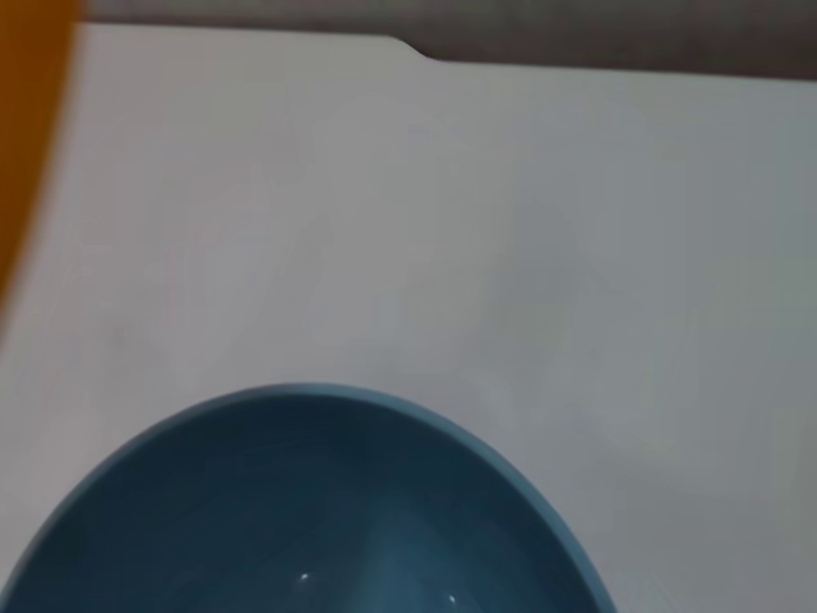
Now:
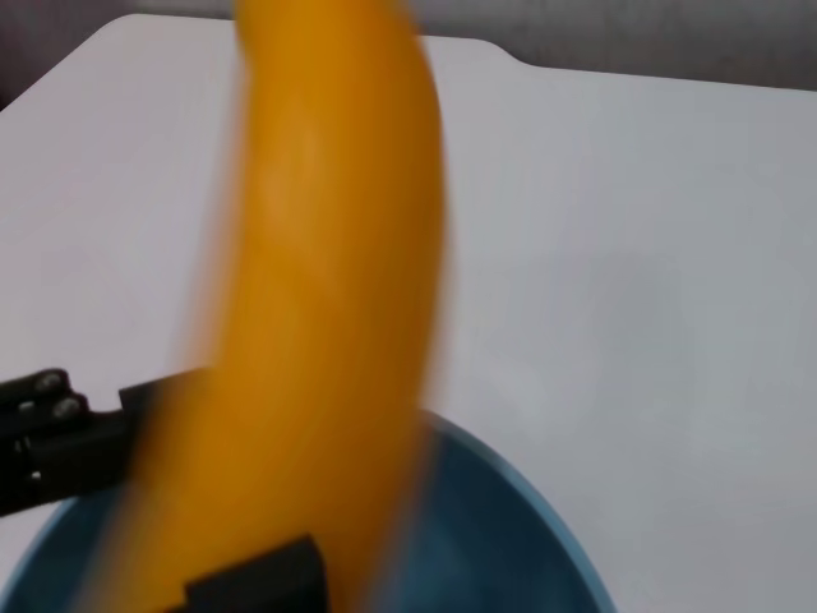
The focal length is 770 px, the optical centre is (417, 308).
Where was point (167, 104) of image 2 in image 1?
[86, 116]
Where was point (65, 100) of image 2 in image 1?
out of view
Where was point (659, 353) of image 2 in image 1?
[558, 338]
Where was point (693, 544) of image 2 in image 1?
[585, 518]
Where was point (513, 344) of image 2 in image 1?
[422, 337]
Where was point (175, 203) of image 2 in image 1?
[92, 214]
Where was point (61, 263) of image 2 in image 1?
out of view
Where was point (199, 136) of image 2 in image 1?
[118, 147]
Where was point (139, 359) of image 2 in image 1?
[54, 370]
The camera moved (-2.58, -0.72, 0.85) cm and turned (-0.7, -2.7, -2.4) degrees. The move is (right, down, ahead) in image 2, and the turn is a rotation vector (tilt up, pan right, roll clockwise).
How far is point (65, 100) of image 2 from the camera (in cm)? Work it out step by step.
In image 1: out of view, so can't triangulate
Estimated depth ~ 63.8 cm
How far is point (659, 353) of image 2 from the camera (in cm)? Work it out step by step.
In image 1: (558, 338)
Lens distortion: small
With the camera's turn undone = (558, 338) rotated by (0.7, 2.7, 2.4) degrees = (595, 336)
Parallax in x = 595 - 659 = -64 px
Pixels from centre = 595 - 417 = 178 px
Depth = (focal length * move right - pixels from centre * move ahead) / parallax = (770 * (-2.58) - 178 * 0.85) / (-64) = (-1986.6 - 151.3) / (-64) = -2137.9 / (-64) = 33.4 cm
